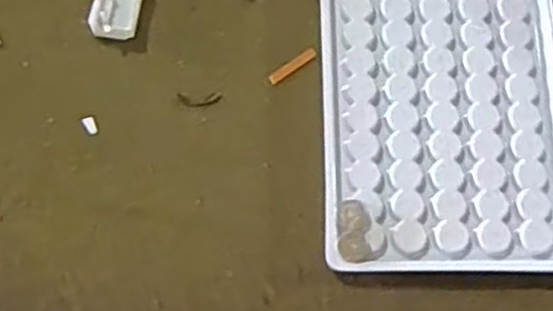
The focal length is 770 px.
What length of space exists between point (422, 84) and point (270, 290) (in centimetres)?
10.0

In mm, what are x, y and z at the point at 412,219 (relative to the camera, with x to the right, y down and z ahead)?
(51, 24, 295)

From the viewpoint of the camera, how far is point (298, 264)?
0.974ft

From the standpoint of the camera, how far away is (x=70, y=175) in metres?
0.301

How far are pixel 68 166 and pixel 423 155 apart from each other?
0.457 ft

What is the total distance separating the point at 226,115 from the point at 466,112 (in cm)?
9.5

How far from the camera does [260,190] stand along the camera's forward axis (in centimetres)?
30.3

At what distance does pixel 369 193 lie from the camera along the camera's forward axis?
295 millimetres

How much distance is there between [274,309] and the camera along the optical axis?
29.4cm

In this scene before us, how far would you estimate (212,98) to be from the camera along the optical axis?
309 millimetres

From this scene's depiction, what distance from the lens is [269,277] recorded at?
0.295 m

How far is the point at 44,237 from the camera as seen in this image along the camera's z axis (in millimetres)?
295

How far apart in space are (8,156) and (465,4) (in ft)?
0.639

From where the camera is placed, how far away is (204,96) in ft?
1.014

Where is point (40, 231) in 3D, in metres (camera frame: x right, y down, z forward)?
(-0.091, 0.029, 0.296)

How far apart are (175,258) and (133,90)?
0.070 m

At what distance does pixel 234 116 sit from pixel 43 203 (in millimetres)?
83

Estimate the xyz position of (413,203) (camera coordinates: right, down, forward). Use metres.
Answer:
(0.052, 0.018, 0.296)
